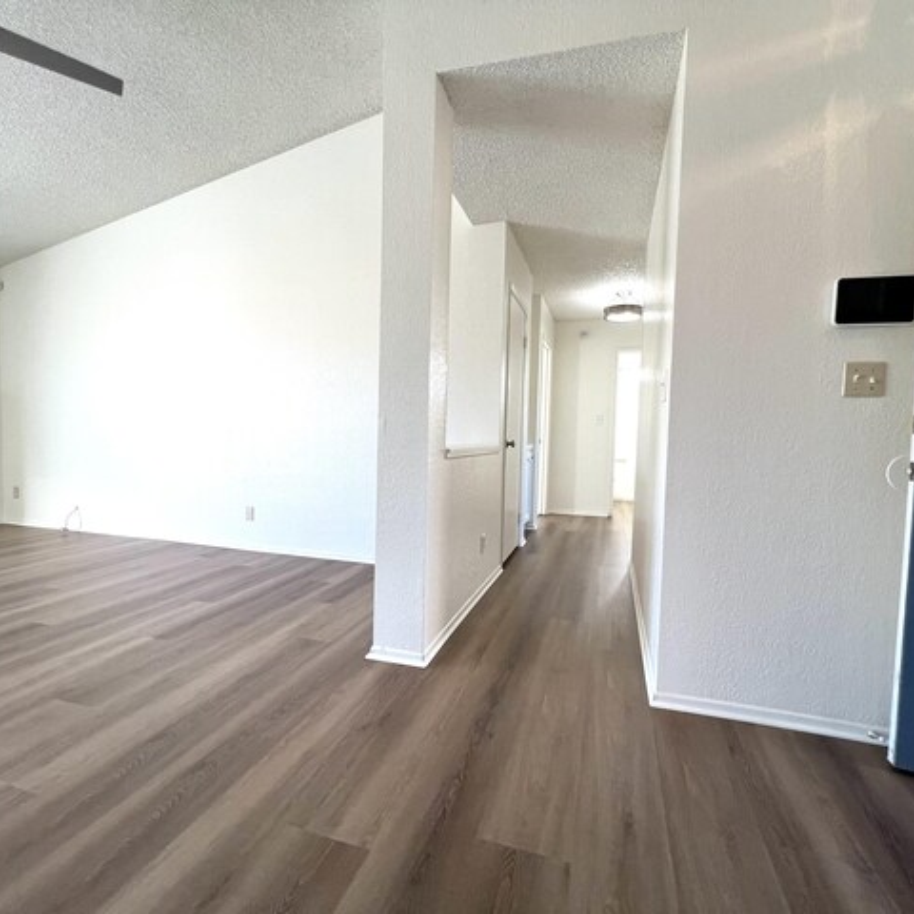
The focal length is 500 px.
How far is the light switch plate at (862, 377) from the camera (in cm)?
162.6
